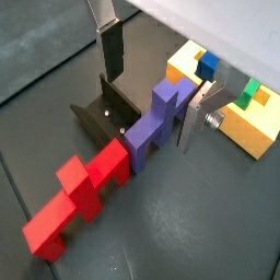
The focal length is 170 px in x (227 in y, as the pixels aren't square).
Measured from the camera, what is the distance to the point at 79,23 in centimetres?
46.9

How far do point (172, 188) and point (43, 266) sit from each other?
0.22m

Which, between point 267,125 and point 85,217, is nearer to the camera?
point 85,217

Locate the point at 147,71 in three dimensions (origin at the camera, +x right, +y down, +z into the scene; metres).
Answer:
(0.026, -0.132, 0.441)

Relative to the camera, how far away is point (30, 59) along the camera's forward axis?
0.41m

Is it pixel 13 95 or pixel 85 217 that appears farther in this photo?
pixel 13 95

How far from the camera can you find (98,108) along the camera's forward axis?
379mm

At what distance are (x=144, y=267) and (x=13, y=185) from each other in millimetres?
257

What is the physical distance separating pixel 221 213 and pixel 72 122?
321mm

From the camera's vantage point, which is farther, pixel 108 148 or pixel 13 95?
pixel 13 95

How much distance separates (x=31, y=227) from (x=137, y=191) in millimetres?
163

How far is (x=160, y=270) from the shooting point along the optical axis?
0.25 m

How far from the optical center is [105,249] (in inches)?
10.47

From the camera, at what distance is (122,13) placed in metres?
0.53

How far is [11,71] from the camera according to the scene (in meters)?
0.40

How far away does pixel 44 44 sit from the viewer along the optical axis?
428 mm

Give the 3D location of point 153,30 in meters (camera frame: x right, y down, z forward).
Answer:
(0.052, -0.254, 0.523)
